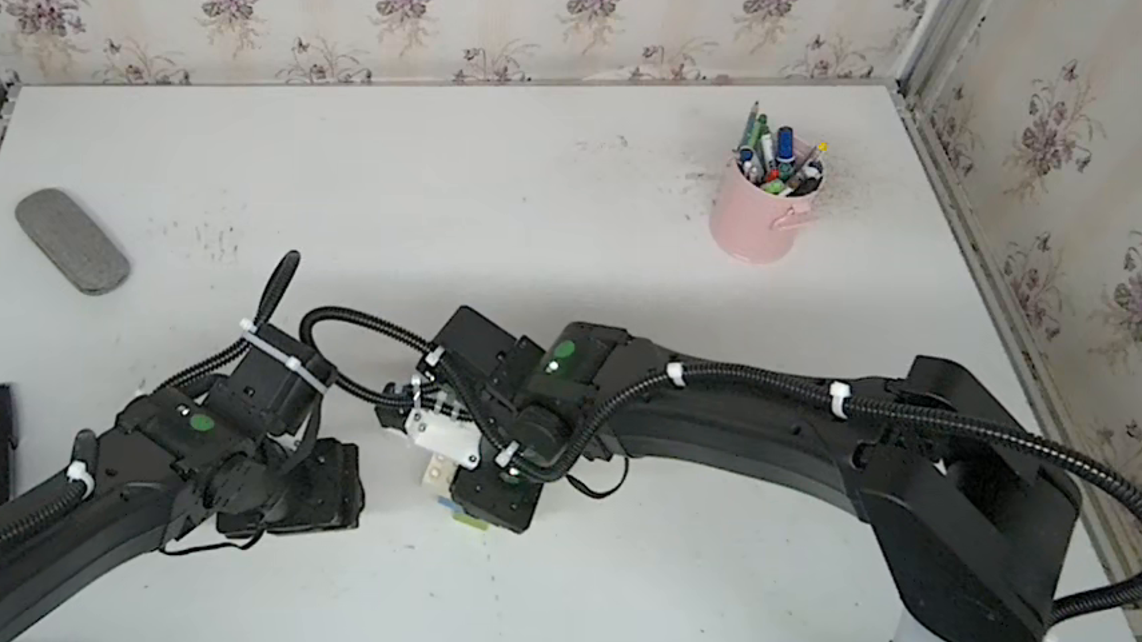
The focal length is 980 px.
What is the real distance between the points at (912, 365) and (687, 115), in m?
0.73
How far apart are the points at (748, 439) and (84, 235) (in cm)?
74.9
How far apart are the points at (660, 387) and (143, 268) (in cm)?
64.7
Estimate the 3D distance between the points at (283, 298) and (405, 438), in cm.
15.5
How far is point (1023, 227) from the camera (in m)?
1.09
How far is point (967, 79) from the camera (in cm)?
118.5
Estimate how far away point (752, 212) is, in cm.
98.6
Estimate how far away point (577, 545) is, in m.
0.86
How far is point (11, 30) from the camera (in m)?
1.18
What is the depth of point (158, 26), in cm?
118.2
